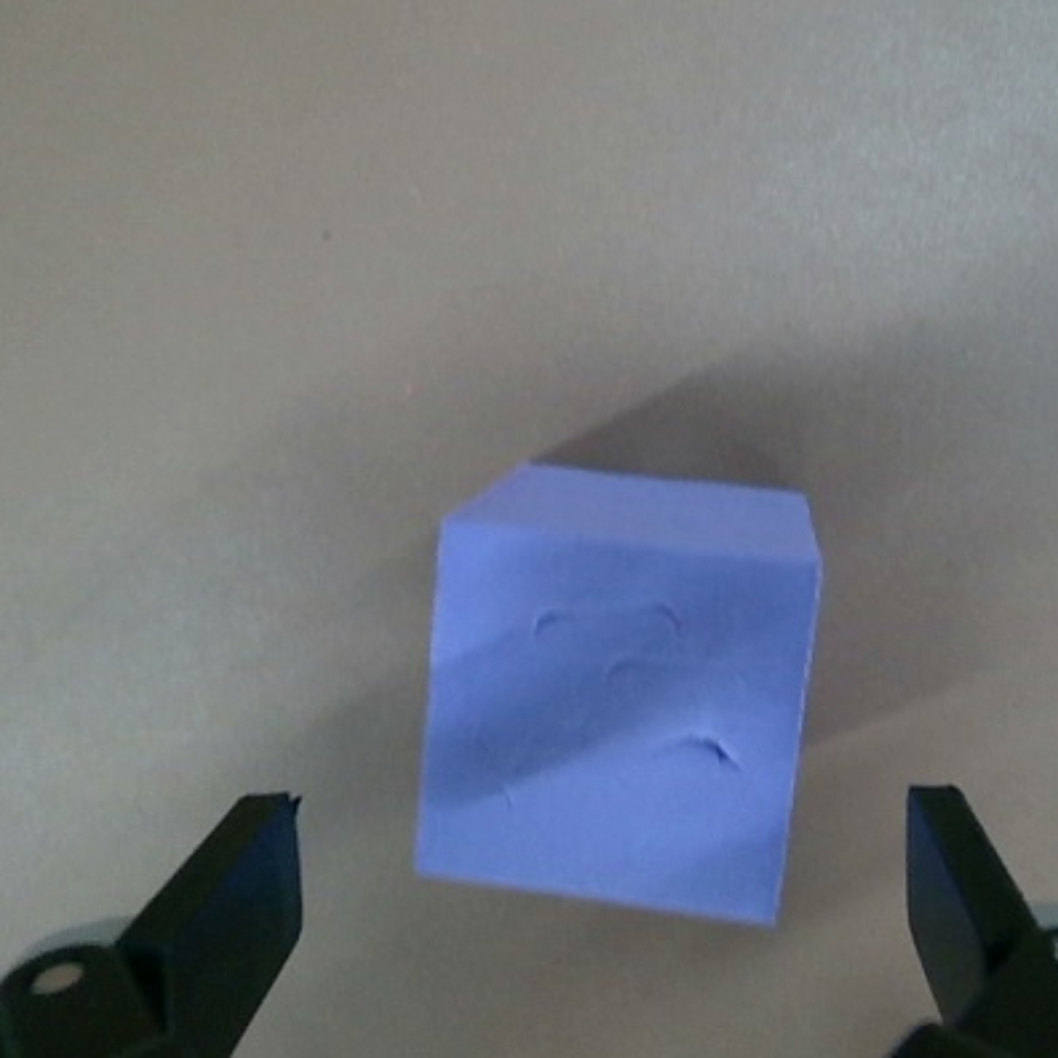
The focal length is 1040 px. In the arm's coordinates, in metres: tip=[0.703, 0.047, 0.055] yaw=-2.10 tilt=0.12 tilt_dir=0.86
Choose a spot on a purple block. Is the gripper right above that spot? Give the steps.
Purple block: pixel (626, 698)
Where the gripper would land: (605, 802)
Offset right in the picture ≈ 0.004 m
Offset up in the picture ≈ 0.017 m
Picture right, in the arm's axes = (cos(yaw), sin(yaw)) = (cos(-2.10), sin(-2.10)) = (-0.505, -0.863)
Picture up, in the arm's axes = (-sin(yaw), cos(yaw)) = (0.863, -0.505)
Move = offset right × picture right + offset up × picture up = 0.004 × (-0.505, -0.863) + 0.017 × (0.863, -0.505) = (0.013, -0.012) m
Target = tip + move = (0.703, 0.047) + (0.013, -0.012) = (0.716, 0.035) m
Length of the move = √(0.013² + (-0.012)²) = 0.018 m
Lined up (within 0.02 m)? 0.018 < 0.02, so yes
